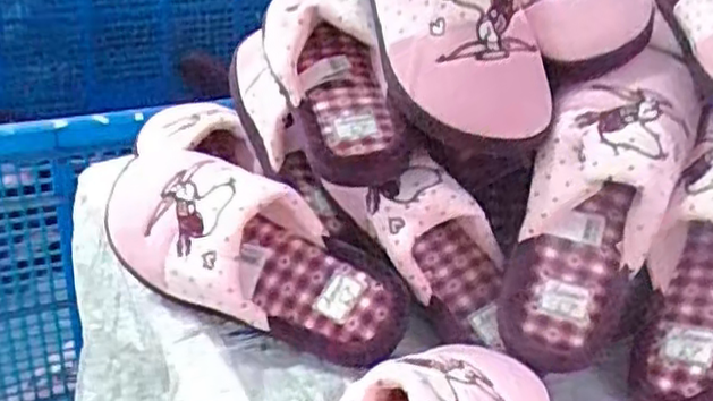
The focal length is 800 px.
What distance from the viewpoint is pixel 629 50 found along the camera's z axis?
1.860 ft

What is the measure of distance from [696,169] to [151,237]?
0.384 m

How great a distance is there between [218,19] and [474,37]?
4.106 feet

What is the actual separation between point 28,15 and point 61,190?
69.6 cm

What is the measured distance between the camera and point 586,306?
21.07 inches

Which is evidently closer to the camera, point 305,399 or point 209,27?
point 305,399

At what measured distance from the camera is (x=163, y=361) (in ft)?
1.854

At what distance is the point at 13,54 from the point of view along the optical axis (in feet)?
4.732

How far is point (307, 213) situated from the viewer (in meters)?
0.567

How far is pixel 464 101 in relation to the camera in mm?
544

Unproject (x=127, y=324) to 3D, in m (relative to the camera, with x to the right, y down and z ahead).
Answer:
(-0.184, 0.100, 0.640)

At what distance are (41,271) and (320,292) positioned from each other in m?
0.477

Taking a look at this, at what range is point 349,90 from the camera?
24.05 inches

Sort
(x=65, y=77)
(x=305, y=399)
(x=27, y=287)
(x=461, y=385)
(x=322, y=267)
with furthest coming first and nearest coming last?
(x=65, y=77) → (x=27, y=287) → (x=322, y=267) → (x=305, y=399) → (x=461, y=385)

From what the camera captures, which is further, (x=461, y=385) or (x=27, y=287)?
(x=27, y=287)

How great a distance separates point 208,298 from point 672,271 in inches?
12.69

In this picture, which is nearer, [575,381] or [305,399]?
[305,399]

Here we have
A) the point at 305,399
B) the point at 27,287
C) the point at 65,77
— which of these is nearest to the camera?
the point at 305,399

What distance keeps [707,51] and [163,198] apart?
389 millimetres

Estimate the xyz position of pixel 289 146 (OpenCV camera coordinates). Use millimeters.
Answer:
(-54, -43, 643)

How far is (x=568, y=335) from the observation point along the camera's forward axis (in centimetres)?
53.0

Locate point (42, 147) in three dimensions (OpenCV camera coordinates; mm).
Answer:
(-322, -54, 818)

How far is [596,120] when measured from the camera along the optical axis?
536 mm
